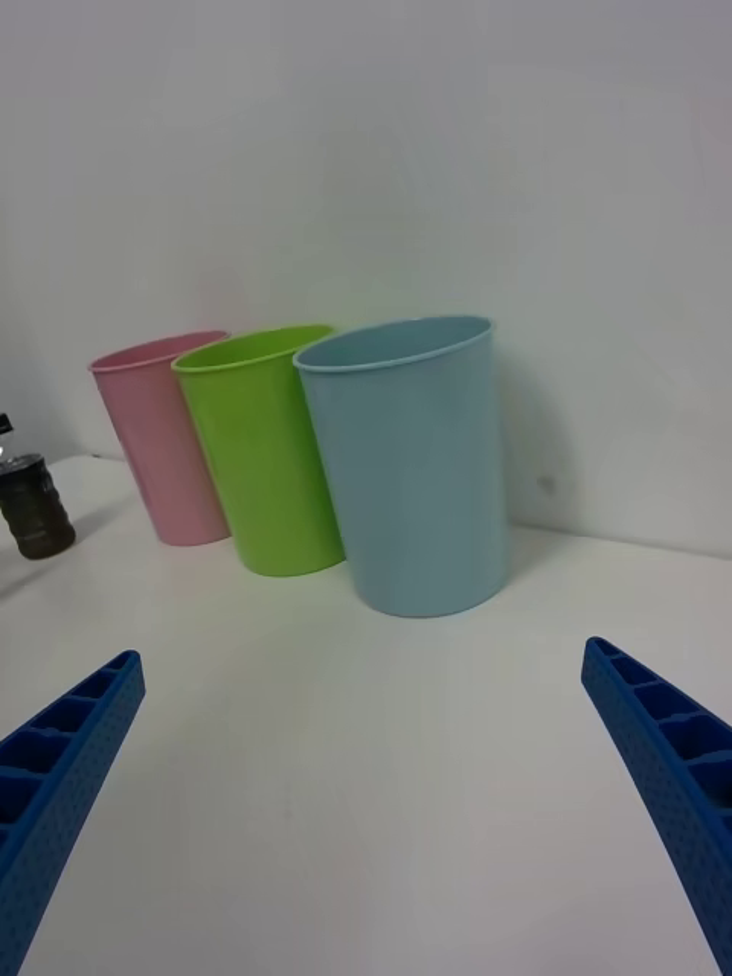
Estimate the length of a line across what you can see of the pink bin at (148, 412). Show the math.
Physical size ~ 25.0 cm
Edges: (158, 341), (160, 537)
Size in pixels = sqrt((160 - 158)**2 + (537 - 341)**2) = 196 px
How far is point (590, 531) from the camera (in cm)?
57.1
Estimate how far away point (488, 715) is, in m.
0.399
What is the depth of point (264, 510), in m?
0.581
